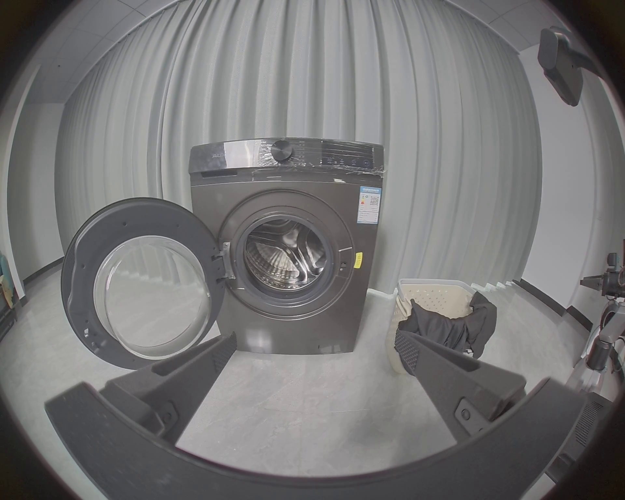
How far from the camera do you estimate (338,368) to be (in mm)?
633

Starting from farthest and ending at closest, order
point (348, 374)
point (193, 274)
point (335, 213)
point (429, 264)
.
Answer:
point (429, 264), point (348, 374), point (335, 213), point (193, 274)

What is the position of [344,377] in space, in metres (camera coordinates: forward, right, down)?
(0.590, 0.131, 0.530)

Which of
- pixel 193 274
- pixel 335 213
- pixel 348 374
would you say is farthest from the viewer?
pixel 348 374

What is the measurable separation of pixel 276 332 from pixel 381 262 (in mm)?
840

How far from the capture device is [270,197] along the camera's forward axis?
472mm

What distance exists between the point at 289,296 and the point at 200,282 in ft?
1.039

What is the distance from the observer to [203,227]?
1.369 ft

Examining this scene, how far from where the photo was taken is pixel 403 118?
78.8cm

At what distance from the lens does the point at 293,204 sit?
1.585 feet

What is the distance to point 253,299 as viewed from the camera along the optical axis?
1.910 feet

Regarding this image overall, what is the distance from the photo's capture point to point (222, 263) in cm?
48.6

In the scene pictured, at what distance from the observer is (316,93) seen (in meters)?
0.757

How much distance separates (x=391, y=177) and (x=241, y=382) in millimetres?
1322

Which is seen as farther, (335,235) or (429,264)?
(429,264)

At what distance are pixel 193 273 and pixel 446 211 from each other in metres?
1.397

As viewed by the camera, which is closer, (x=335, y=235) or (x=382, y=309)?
(x=335, y=235)

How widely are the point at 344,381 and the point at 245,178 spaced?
0.815m

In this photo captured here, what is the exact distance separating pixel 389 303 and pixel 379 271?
24.0 centimetres

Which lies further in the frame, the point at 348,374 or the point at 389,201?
the point at 389,201

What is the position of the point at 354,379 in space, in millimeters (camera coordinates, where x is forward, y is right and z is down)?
(579, 175, 537)

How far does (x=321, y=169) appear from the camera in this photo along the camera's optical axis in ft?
1.435

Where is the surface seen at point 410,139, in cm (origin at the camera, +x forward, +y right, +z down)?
(80.8, 58.6, -65.6)
